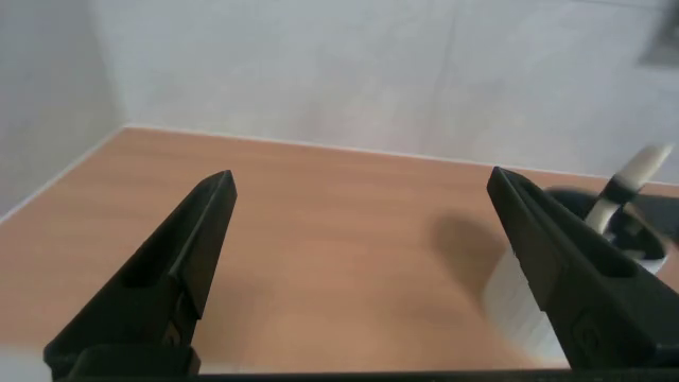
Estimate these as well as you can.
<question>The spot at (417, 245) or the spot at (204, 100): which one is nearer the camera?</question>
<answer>the spot at (417, 245)</answer>
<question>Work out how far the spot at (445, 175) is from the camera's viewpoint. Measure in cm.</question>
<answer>85.3 cm</answer>
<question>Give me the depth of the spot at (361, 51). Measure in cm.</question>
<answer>76.2 cm</answer>
